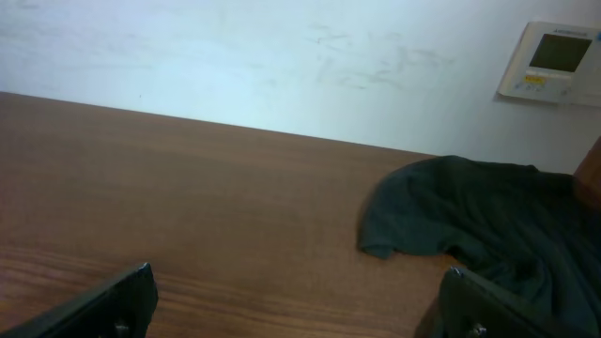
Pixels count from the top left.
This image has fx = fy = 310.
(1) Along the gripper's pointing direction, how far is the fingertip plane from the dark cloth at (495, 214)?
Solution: 277 millimetres from the fingertips.
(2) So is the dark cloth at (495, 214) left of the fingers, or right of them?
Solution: Easy: right.
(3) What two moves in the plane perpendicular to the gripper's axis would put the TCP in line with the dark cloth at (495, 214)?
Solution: The gripper should go 266 millimetres right and 157 millimetres down.
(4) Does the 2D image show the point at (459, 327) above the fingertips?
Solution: No.
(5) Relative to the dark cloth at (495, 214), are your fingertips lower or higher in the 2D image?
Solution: In the 2D image, the fingertips appear lower than the dark cloth at (495, 214).
